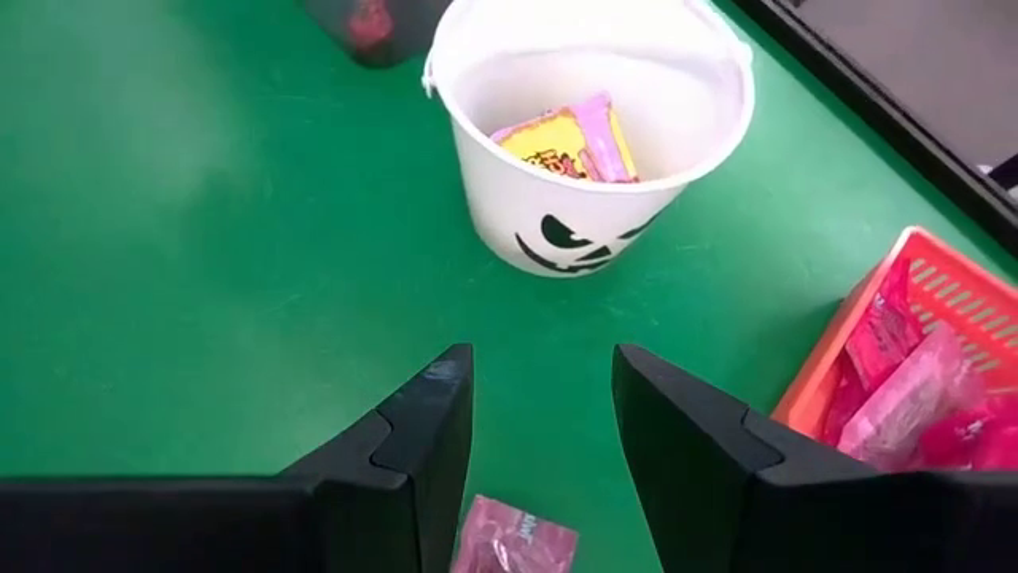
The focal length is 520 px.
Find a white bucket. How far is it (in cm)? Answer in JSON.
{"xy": [528, 54], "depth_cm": 29.6}
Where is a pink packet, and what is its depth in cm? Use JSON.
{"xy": [511, 541], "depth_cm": 24.9}
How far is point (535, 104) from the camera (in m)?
0.326
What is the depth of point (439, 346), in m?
0.292
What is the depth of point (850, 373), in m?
0.283
